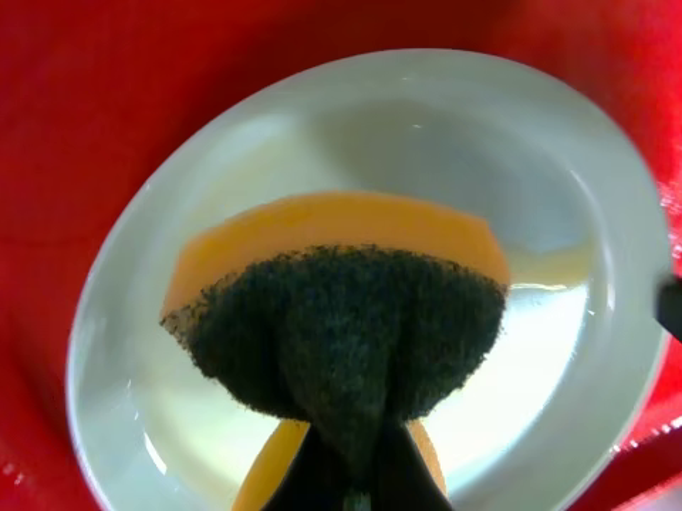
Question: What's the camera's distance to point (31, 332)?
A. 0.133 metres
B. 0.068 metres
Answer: A

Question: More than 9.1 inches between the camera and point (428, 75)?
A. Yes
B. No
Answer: B

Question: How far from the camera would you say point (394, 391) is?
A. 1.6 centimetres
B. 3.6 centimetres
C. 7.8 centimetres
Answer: C

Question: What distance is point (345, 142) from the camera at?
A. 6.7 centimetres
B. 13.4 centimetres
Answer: B

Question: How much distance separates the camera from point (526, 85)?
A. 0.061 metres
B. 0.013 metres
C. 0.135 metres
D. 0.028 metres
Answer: C

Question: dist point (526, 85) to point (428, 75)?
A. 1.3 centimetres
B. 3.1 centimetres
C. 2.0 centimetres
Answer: B

